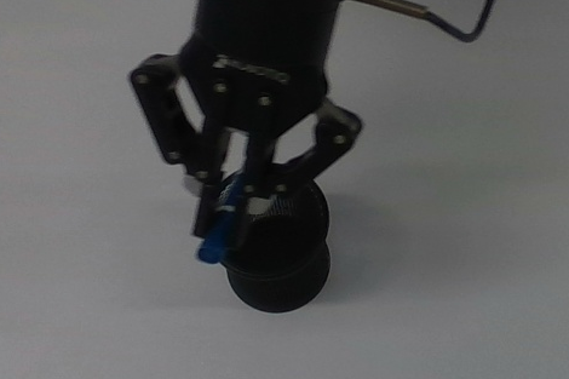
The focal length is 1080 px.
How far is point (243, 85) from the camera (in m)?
0.584
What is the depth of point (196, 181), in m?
0.617
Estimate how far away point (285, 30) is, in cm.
54.5
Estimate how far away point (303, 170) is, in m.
0.598
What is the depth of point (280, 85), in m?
0.581
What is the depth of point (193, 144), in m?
0.616
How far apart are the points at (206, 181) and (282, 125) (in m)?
0.059
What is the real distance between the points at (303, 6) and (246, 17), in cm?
2.9
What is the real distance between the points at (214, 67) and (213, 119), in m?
0.029
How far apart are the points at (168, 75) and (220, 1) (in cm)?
7.4
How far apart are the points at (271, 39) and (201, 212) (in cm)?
12.9
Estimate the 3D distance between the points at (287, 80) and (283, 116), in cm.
2.1
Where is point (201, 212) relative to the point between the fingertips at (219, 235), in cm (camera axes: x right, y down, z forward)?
-0.7, -1.5, -1.7
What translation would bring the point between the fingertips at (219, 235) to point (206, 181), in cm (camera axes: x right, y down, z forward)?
-0.2, -3.3, -2.7
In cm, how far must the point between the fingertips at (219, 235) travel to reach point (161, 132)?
7.5
